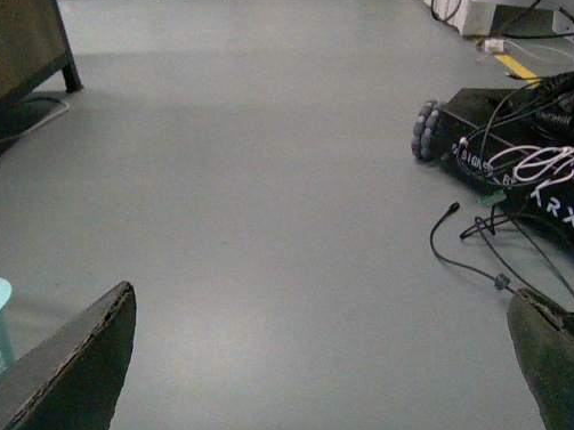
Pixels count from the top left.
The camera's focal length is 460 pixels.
**Question:** Quick one: depth of point <90, 308>?
**Answer:** 8.8cm.

**Question:** Need depth of point <570, 329> from the camera.
**Answer:** 8.4cm.

**Question:** How far away from the viewer does point <524, 334> sit?
**Answer:** 9.5cm.

**Question:** What distance is point <447, 267> from the camera at?
**Answer:** 85.5cm.

